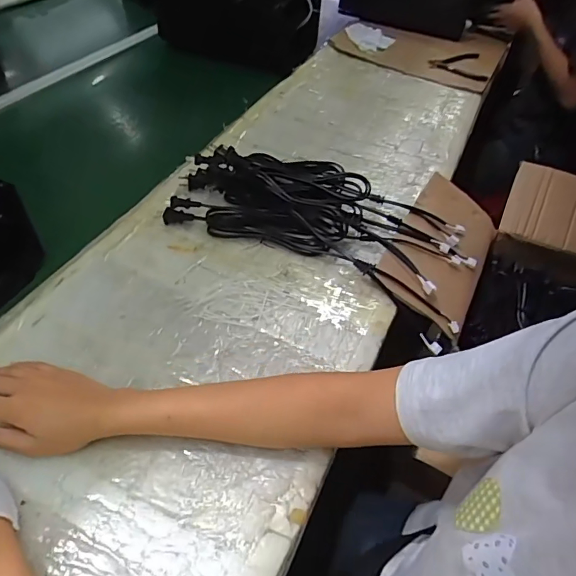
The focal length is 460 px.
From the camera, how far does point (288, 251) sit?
0.66m

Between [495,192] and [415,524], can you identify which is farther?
[495,192]

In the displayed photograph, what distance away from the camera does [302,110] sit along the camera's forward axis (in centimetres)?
93.5

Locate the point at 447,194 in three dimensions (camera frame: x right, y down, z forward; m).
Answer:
(0.278, -0.163, 0.796)

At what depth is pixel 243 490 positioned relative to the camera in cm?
43.7

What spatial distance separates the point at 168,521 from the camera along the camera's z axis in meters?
0.41

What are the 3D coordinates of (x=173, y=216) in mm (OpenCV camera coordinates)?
(-167, -105, 669)

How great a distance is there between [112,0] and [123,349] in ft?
4.29

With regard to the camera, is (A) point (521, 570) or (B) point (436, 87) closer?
(A) point (521, 570)

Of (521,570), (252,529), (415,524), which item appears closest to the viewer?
(521,570)

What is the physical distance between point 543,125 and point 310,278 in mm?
1064

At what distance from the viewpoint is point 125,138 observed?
3.968 ft

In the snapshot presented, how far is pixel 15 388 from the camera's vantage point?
45.2 centimetres

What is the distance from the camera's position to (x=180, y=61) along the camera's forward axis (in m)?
1.08

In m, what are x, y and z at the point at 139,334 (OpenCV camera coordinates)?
(-0.178, 0.055, 0.547)

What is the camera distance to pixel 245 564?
1.302 ft

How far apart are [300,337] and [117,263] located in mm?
267

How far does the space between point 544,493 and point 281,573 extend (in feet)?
0.77

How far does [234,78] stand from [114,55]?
10.91 inches

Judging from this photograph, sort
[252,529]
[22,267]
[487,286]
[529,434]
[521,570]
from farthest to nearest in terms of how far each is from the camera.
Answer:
[487,286], [22,267], [252,529], [529,434], [521,570]

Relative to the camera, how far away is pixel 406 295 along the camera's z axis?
618mm

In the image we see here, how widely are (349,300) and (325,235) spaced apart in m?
0.10

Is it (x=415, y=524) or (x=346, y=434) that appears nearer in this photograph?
(x=346, y=434)
